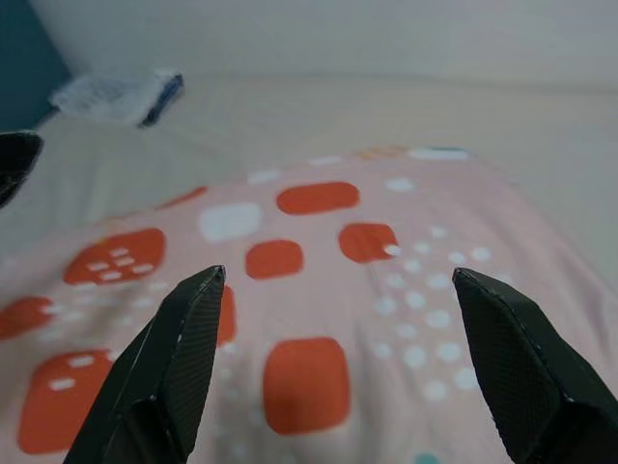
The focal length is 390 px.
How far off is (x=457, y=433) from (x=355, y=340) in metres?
0.08

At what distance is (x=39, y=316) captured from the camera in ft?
0.99

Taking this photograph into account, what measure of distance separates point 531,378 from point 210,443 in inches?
8.56

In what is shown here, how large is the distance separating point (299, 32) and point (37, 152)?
758mm

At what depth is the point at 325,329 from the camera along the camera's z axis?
0.27 metres

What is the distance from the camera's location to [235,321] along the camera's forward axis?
0.28 metres

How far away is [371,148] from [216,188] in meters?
0.36

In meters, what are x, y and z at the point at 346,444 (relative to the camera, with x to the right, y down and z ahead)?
(0.022, 0.132, 0.237)

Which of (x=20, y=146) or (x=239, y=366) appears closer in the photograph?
(x=20, y=146)

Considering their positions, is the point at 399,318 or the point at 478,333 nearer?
the point at 478,333

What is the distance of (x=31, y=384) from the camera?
0.27m

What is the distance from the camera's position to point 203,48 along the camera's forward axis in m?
0.87

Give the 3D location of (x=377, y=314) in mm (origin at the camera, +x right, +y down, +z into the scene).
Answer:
(47, 61, 274)

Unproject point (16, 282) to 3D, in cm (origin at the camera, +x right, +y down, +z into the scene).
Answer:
(-26.2, 4.9, 34.6)

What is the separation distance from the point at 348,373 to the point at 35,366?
0.718 ft

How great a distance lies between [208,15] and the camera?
0.82m

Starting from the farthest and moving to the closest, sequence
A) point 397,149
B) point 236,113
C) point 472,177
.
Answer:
point 236,113, point 397,149, point 472,177

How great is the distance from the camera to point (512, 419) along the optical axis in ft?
0.26

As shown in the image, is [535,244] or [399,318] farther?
[535,244]

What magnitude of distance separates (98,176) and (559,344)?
813 millimetres

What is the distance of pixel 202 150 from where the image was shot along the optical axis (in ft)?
2.40

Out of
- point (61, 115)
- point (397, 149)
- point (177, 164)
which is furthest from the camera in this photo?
point (61, 115)

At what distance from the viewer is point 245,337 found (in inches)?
10.53
